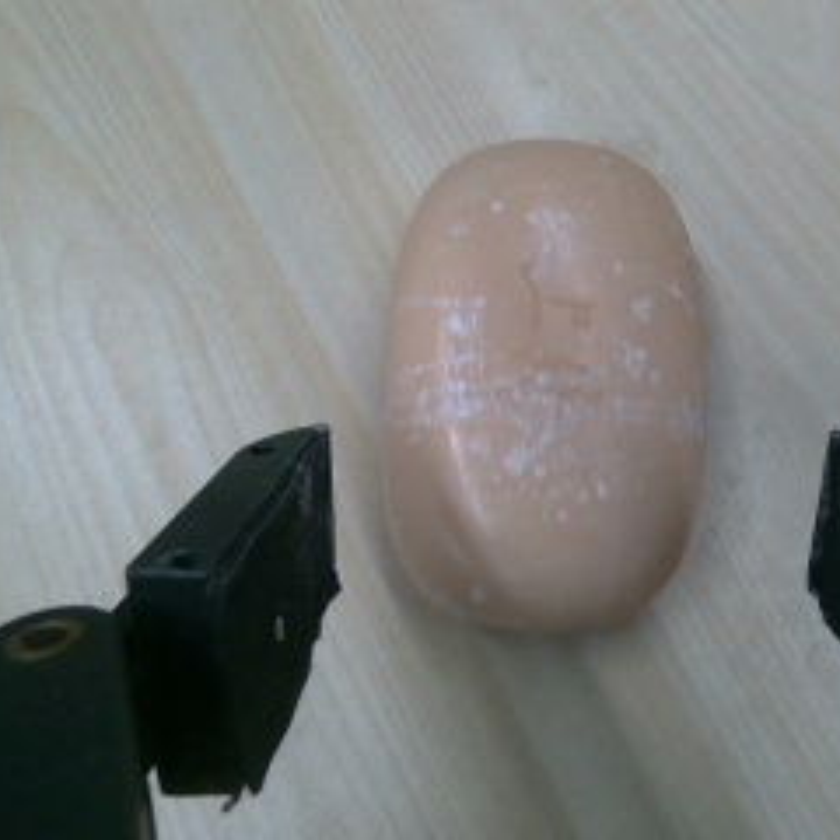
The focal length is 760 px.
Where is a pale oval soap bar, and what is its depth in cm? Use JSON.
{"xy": [544, 411], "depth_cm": 12.7}
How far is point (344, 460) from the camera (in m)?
0.153
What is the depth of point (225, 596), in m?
0.066
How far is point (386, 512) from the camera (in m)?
0.151
